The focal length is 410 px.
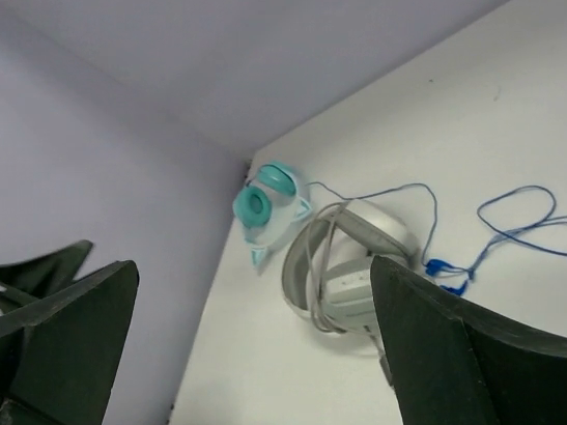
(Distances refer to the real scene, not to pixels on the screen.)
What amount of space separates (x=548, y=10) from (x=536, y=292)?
402 mm

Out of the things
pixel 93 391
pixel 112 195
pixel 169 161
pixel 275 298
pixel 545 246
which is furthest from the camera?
pixel 169 161

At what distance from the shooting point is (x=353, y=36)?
757 mm

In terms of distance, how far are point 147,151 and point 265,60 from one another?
368 mm

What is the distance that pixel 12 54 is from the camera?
850 millimetres

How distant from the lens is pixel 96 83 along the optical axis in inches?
37.51

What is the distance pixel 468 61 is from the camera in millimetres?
640

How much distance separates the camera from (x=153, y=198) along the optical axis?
0.971 m

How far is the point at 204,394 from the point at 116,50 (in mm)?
760

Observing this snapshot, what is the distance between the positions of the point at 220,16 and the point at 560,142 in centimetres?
60.9

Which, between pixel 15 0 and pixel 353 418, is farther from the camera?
pixel 15 0

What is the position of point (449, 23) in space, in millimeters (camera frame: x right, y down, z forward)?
(277, -317, 694)

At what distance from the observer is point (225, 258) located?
0.957 m

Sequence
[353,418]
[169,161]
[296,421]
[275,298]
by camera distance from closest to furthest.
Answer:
[353,418] < [296,421] < [275,298] < [169,161]

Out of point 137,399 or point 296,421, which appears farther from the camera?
point 137,399

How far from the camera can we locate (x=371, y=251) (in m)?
0.511

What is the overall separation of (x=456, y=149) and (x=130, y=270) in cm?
53.3

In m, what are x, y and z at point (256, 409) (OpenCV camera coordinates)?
(-0.042, 0.307, 0.629)

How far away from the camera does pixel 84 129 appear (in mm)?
907

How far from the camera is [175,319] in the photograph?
93.1 centimetres

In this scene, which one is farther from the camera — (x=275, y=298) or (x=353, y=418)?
(x=275, y=298)

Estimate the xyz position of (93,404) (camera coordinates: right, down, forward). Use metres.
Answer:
(-0.053, 0.053, 0.110)

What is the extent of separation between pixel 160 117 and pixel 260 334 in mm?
622
